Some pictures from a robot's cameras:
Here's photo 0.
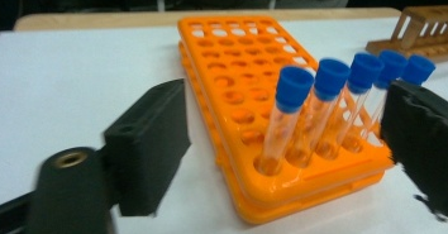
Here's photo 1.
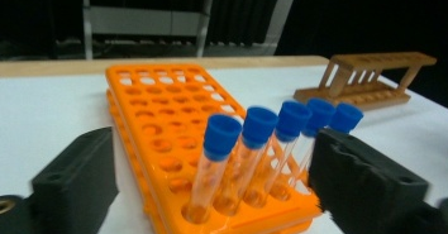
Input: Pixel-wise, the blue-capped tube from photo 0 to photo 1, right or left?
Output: left
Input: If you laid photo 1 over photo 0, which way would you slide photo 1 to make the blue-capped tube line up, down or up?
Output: up
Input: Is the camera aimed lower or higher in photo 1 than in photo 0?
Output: higher
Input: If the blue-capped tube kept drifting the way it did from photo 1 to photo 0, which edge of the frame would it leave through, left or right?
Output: right
